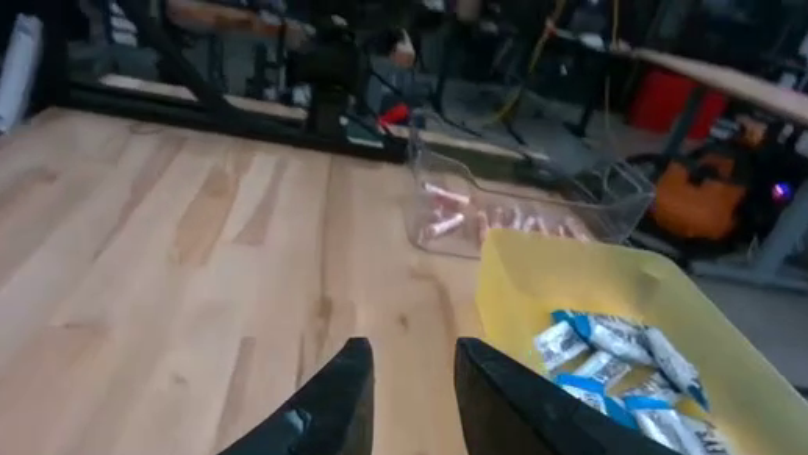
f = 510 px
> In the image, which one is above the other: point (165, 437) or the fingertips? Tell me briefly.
In the image, the fingertips are above point (165, 437).
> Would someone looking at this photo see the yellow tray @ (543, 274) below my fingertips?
No.
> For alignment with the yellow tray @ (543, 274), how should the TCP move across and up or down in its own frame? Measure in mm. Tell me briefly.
Go 138 mm right and 103 mm down.
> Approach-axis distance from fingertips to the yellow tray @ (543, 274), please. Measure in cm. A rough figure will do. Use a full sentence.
In the pointing direction, the distance still to close between the jaws and the yellow tray @ (543, 274) is 34 cm.
